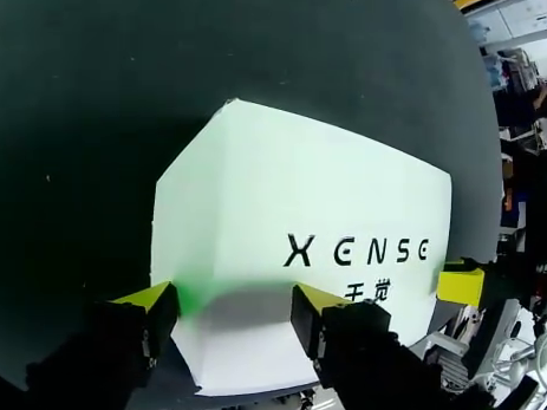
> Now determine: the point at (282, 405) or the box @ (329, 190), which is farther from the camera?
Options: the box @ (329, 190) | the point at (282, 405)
the point at (282, 405)
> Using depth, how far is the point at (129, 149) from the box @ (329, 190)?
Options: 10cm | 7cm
10cm
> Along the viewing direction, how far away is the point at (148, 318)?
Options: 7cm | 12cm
7cm
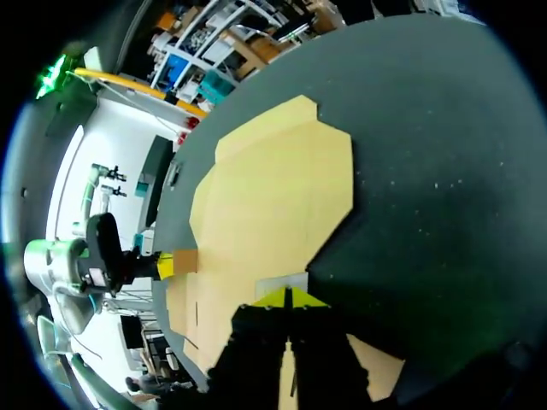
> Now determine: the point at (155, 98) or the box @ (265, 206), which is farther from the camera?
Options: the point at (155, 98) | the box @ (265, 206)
the point at (155, 98)
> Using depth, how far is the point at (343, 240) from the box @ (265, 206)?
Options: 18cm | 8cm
8cm
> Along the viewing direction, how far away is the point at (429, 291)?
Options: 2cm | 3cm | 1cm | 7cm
7cm
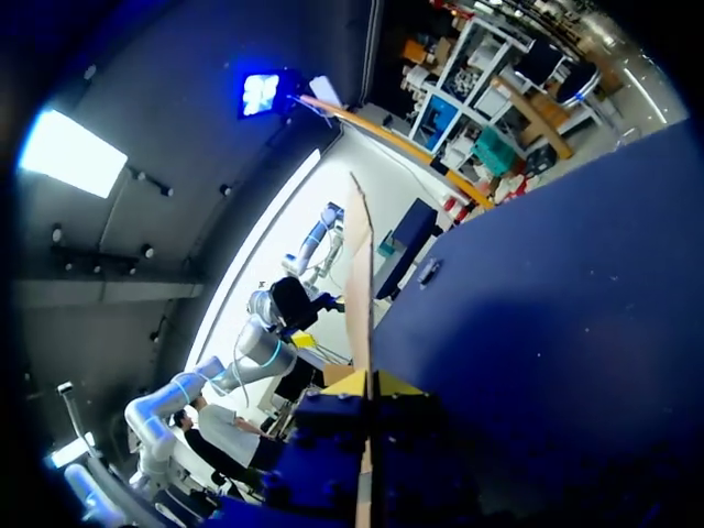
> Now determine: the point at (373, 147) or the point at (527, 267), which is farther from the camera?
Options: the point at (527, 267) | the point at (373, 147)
the point at (373, 147)
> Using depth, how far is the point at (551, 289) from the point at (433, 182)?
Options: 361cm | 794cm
361cm
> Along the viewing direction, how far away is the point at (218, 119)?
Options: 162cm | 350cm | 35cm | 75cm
162cm
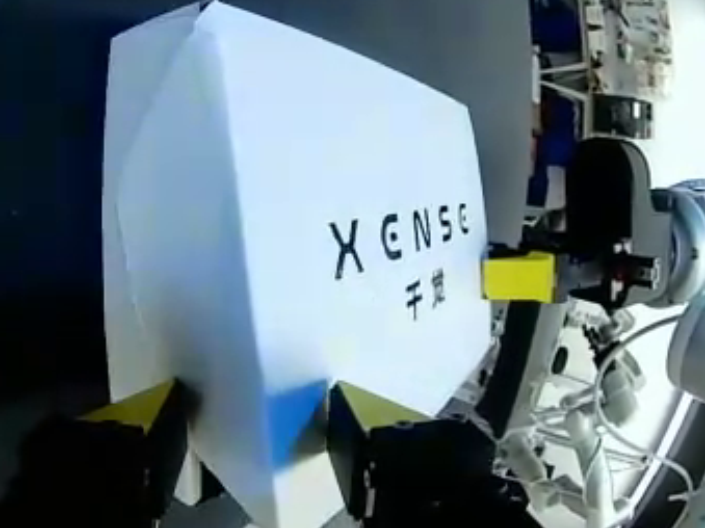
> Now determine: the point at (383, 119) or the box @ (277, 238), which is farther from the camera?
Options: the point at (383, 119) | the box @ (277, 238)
the point at (383, 119)
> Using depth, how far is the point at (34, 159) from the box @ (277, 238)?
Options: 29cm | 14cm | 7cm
7cm
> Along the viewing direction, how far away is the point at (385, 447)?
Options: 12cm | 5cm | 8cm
8cm
